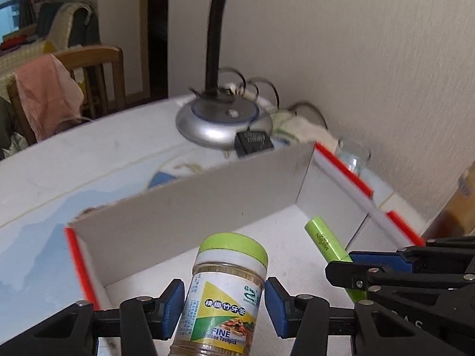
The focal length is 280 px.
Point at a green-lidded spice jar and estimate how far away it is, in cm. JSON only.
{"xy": [218, 321], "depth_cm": 12.4}
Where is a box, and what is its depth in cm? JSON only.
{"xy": [133, 244], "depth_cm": 26.1}
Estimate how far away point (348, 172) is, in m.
0.279
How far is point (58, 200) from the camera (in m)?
0.358
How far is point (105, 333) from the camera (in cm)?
9.1
